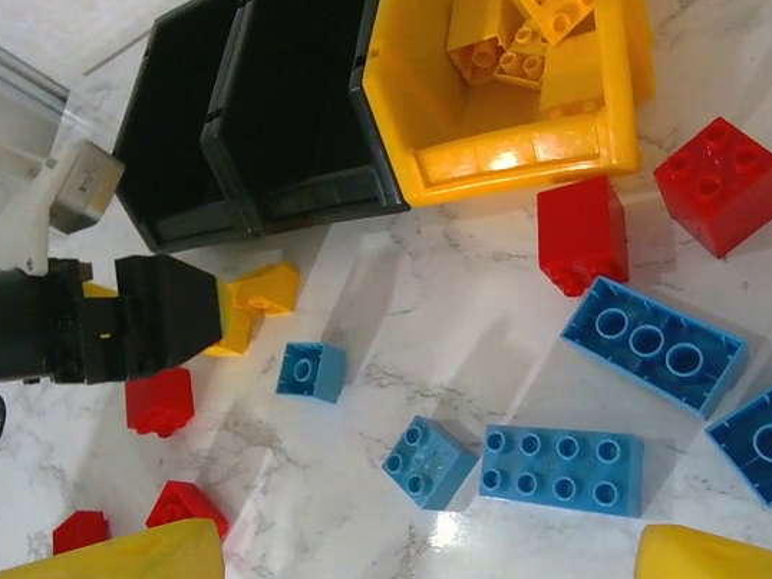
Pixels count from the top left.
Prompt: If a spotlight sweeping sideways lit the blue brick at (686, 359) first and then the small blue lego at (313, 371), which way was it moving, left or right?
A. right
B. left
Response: B

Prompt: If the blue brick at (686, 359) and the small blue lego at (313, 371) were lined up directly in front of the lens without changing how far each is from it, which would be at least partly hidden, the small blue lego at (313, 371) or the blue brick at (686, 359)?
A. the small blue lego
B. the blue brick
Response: A

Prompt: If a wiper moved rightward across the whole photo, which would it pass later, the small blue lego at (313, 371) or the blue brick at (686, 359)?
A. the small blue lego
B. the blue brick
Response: B

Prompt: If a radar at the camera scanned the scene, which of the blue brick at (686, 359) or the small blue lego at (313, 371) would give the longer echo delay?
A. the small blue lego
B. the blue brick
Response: A

